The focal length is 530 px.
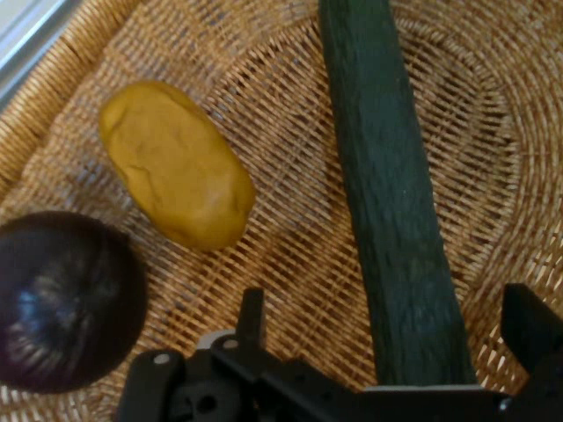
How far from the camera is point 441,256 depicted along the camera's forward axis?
0.706 feet

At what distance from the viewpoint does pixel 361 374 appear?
0.260m

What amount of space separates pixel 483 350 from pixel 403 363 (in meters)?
0.072

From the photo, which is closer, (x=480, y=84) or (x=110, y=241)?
(x=110, y=241)

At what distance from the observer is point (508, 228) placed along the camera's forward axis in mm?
264

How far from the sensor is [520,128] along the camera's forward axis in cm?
27.3

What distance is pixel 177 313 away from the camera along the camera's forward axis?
0.915ft

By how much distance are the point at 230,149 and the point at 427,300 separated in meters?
0.110

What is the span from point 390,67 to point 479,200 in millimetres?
83

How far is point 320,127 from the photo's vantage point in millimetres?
291

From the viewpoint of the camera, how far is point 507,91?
0.279 metres

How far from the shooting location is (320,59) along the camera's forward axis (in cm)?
30.1

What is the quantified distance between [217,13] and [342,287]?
165mm

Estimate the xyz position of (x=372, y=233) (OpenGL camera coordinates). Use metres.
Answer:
(0.038, -0.010, -0.221)

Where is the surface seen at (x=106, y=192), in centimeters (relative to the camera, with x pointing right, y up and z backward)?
(-9.7, 1.0, -29.4)

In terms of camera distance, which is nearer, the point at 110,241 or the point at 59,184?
the point at 110,241

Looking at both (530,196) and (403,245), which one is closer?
(403,245)

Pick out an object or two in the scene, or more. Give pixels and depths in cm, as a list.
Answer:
- dark purple round vegetable [62, 298]: 22.0 cm
- long dark green cucumber [392, 221]: 21.8 cm
- yellow-brown potato [176, 166]: 23.8 cm
